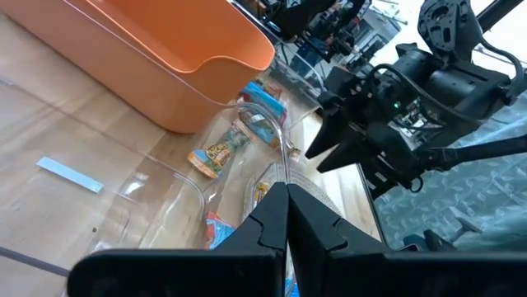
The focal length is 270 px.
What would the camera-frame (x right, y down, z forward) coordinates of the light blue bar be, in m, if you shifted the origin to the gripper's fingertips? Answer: (-0.166, -0.010, 0.078)
